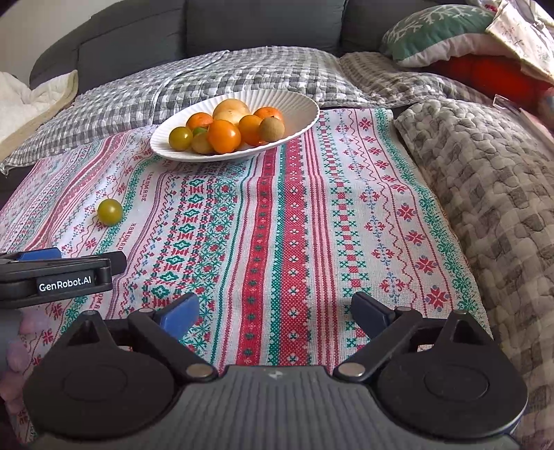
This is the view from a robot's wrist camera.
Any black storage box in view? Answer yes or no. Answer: No.
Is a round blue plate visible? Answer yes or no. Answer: No.
